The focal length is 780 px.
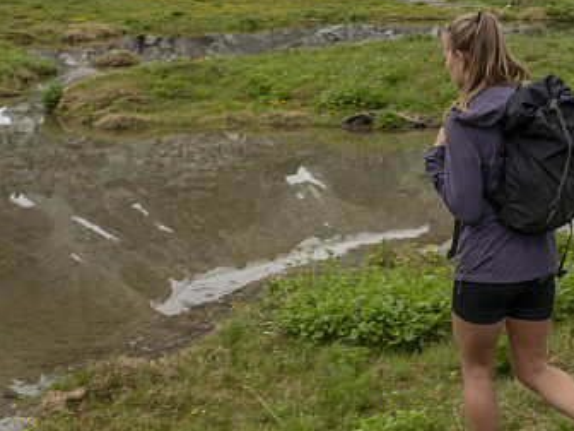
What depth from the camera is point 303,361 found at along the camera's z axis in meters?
8.43

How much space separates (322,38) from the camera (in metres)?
35.5

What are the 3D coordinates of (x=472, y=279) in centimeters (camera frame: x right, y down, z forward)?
(113, 39, 466)

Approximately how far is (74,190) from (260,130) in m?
5.78

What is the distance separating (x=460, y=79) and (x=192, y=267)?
8491 mm

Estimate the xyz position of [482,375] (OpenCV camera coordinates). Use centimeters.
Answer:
(127, 103, 499)

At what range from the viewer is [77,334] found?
1053 cm

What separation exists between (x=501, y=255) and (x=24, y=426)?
17.9 ft

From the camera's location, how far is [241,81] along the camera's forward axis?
81.9ft

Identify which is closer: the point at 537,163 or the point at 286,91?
the point at 537,163

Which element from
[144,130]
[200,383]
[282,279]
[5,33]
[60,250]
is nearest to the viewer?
[200,383]

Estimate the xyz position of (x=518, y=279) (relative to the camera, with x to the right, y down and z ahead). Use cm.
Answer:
(140, 39, 458)

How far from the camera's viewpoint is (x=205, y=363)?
8.84m

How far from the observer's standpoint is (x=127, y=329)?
10.6 meters

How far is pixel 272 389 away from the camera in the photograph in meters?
8.04

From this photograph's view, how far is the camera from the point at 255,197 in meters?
15.9

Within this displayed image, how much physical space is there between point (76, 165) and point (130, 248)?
6.40 m

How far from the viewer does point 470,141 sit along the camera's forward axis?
4.50 meters

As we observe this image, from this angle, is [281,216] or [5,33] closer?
[281,216]

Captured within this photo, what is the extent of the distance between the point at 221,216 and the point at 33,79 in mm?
17924

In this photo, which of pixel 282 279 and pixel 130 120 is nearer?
pixel 282 279

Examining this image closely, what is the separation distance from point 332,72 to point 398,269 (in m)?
14.7

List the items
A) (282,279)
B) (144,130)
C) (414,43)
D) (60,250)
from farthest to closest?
(414,43)
(144,130)
(60,250)
(282,279)
